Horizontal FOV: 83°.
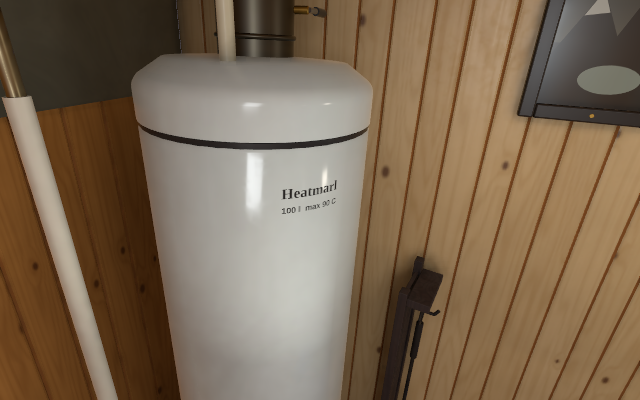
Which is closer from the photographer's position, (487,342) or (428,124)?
(428,124)

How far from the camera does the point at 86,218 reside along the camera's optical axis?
722 mm

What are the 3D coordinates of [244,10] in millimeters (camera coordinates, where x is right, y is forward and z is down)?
(-108, 513, -270)

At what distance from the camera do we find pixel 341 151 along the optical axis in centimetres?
50.8

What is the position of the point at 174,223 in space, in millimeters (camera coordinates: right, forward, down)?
(-211, 523, 34)

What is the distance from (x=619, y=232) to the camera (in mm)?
757

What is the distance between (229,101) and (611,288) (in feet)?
2.967

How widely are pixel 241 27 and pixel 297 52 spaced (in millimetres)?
309

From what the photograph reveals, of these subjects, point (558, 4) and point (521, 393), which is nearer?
point (558, 4)

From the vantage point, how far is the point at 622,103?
2.186 feet

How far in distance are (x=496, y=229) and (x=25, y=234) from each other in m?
0.932

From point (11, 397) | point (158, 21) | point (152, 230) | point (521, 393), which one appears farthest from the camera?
point (521, 393)

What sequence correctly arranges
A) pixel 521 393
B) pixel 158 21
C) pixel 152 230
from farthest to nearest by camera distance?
pixel 521 393 → pixel 152 230 → pixel 158 21

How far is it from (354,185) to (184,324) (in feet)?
1.205

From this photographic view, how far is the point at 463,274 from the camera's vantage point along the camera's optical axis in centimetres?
89.9

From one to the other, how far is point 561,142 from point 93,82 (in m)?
0.921

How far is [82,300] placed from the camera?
0.542 meters

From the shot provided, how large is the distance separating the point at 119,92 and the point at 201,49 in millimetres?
237

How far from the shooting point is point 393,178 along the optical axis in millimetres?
859

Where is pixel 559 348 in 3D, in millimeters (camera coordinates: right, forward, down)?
(596, 897, 370)

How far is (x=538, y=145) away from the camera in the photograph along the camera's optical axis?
0.741 metres

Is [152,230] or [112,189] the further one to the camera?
[152,230]

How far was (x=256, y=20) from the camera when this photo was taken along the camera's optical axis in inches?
20.44
